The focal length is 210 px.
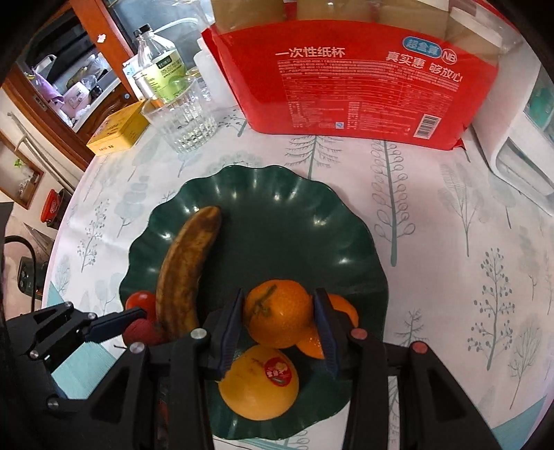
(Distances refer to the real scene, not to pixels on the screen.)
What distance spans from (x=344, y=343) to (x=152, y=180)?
0.983 ft

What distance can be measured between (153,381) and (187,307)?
0.089 meters

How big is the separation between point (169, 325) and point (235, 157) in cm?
19.4

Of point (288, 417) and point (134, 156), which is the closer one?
point (288, 417)

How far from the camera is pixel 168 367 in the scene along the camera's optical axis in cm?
6.3

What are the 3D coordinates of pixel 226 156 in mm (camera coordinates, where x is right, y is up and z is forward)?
(-63, 100, 240)

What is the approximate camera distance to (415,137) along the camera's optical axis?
18.6cm

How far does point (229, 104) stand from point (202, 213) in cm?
21.6

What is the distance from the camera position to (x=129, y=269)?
0.592 ft

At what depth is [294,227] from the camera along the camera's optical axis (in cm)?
17.9

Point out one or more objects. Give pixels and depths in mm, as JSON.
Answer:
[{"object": "plate", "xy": [277, 215], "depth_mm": 185}]

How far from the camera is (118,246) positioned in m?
0.225

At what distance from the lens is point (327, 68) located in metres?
0.129

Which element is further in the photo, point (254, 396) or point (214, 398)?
point (214, 398)

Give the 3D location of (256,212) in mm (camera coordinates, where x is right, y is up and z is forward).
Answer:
(-19, 24, 190)

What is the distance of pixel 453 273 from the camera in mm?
144

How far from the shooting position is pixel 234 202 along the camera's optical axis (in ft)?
0.640

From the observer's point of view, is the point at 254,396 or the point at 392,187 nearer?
the point at 254,396
